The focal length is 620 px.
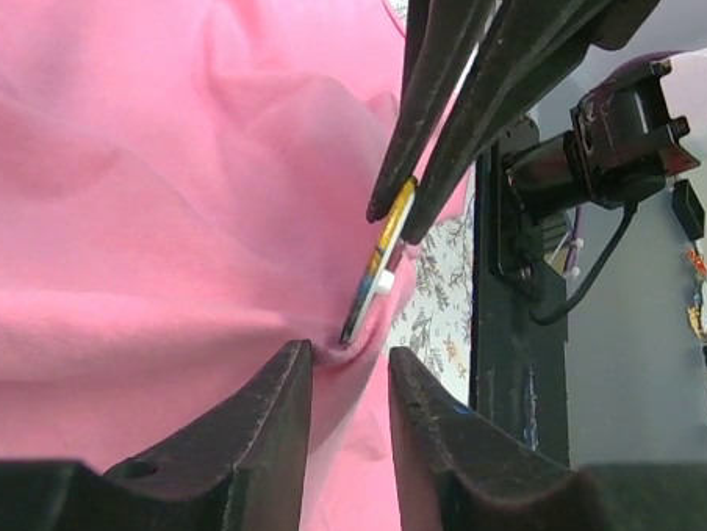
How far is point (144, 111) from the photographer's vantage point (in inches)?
11.46

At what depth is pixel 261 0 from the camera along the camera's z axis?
0.371 m

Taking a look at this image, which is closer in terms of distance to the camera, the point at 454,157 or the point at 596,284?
the point at 454,157

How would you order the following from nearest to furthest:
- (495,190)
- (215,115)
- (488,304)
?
(215,115), (488,304), (495,190)

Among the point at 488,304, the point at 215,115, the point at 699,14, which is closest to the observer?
the point at 215,115

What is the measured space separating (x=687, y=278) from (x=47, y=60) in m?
0.841

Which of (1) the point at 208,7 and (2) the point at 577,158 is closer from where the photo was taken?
(1) the point at 208,7

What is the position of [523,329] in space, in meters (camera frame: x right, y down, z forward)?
(0.135, 0.051, 0.487)

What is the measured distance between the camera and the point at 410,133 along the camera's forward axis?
13.4 cm

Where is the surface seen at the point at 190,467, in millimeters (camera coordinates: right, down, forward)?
(-20, 25, 74)

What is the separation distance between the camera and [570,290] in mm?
570

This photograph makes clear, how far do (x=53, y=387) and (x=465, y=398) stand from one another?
280mm

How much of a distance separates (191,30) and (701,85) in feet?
1.079

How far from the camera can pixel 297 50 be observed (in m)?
0.385

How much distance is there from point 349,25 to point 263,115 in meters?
0.153

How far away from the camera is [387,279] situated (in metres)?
0.141

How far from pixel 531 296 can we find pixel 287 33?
0.926 ft

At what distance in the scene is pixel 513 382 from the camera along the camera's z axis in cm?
45.5

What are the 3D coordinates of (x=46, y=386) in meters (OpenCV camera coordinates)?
(-0.094, 0.037, 0.186)

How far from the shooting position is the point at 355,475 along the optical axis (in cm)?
31.5

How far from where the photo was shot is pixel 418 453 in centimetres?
8.1

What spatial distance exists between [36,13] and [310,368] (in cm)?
22.9

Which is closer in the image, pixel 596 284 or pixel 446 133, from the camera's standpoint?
pixel 446 133
